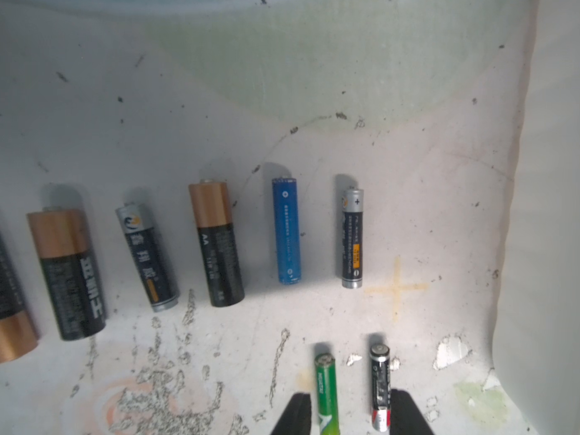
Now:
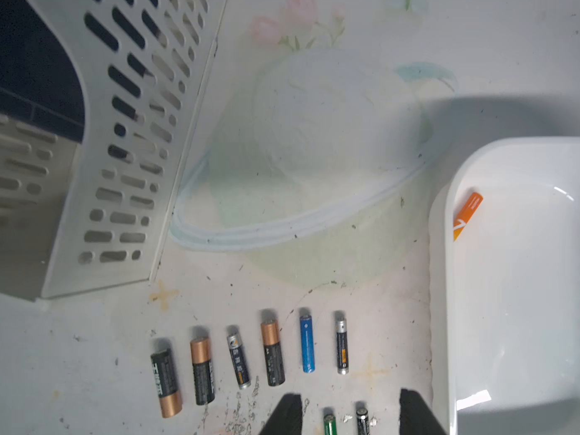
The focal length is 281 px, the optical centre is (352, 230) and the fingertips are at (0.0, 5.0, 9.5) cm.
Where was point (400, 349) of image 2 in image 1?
[450, 251]
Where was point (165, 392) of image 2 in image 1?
out of view
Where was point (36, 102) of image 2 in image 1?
out of view
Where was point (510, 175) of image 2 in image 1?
out of view
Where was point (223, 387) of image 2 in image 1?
[123, 308]
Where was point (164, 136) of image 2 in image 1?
out of view
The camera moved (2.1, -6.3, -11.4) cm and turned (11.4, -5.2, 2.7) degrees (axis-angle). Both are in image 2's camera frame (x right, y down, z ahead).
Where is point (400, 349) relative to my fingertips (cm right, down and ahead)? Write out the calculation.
Match in image 1: (450, 251)
Lens distortion: small
Corrected for the turn = (450, 251) rotated by (-11.4, 5.2, -2.7) degrees = (486, 305)
Disparity in x = 486 - 400 = 86 px
Pixels from centre = 486 - 352 = 134 px
Depth = (focal length · move right - pixels from centre · move ahead) / disparity = (281 · 2.1 - 134 · (-11.4)) / 86 = (590.1 - (-1527.6)) / 86 = 2117.7 / 86 = 24.6 cm
Right of the camera ≈ 4.3 cm
Down from the camera ≈ 9.8 cm
From the fingertips = (right, down, depth) - fingertips = (4.3, 9.8, 24.6) - (0.0, 5.0, 9.5) = (4.3, 4.8, 15.1) cm
Between the fingers? no
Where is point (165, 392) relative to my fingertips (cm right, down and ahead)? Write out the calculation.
Match in image 1: out of view, so can't triangulate
Depth ≈ 22.2 cm
Right of the camera ≈ -14.8 cm
Down from the camera ≈ 12.0 cm
From the fingertips = (right, down, depth) - fingertips = (-14.8, 12.0, 22.2) - (0.0, 5.0, 9.5) = (-14.8, 7.0, 12.7) cm
Between the fingers? no
